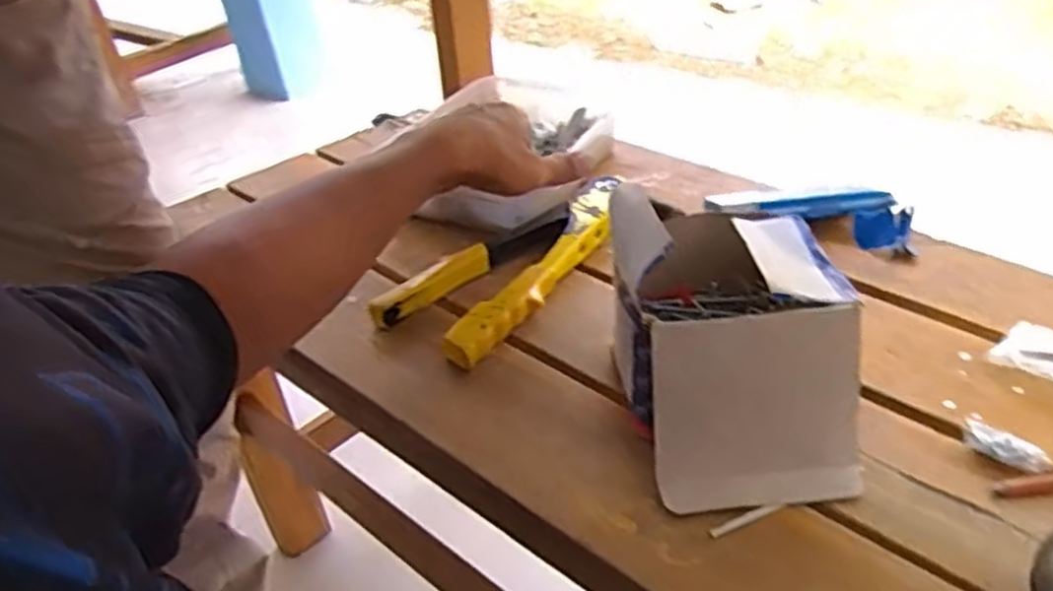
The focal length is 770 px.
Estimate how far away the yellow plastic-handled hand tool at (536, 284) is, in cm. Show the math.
Opposite edges: (448, 360), (607, 217)
Physical span parallel to the image plane ≈ 15.7 cm
Span in pixels = √((607 - 448)² + (360 - 217)²) = 214 px
Depth = focal length × physical span / span in pixels = 770 × 15.7 / 214 = 56.5 cm
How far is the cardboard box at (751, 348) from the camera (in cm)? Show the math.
Opposite edges: (726, 213), (726, 511)
Physical span parallel to the image plane ≈ 17.0 cm
Span in pixels = 511 - 213 = 298 px
Depth = focal length × physical span / span in pixels = 770 × 17.0 / 298 = 43.9 cm
